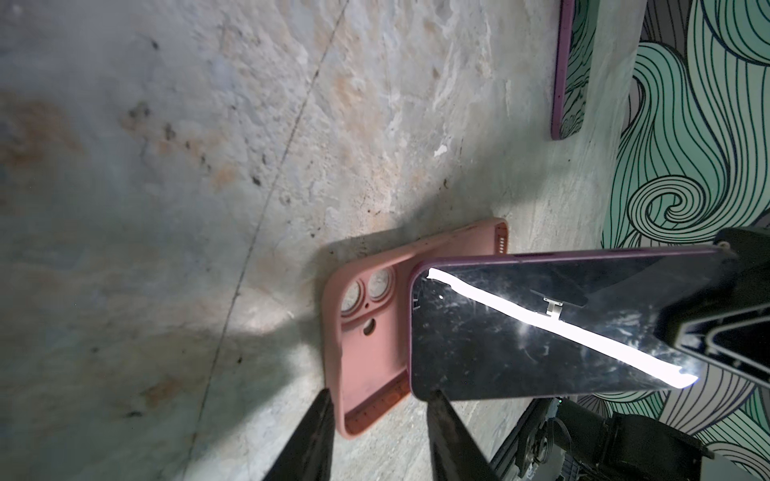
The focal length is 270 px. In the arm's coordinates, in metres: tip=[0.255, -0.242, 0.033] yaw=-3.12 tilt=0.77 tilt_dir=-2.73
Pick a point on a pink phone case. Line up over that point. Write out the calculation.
Pink phone case: at (365, 346)
Going straight down, the gripper lands at: (342, 374)
Gap right in the image ≈ 0.016 m
Gap up in the image ≈ 0.003 m
Image right, in the arm's axes = (cos(yaw), sin(yaw)) = (cos(-3.12), sin(-3.12)) = (-1.000, -0.022)
Image up, in the arm's axes = (-sin(yaw), cos(yaw)) = (0.022, -1.000)
Move = gap right × image right + gap up × image up = 0.016 × (-1.000, -0.022) + 0.003 × (0.022, -1.000) = (-0.016, -0.003) m
New position = tip + move = (0.255, -0.242) + (-0.016, -0.003) = (0.239, -0.245) m
Length of the move = √((-0.016)² + (-0.003)²) = 0.016 m
Lined up before moving (within 0.02 m)? 0.016 < 0.02, so yes
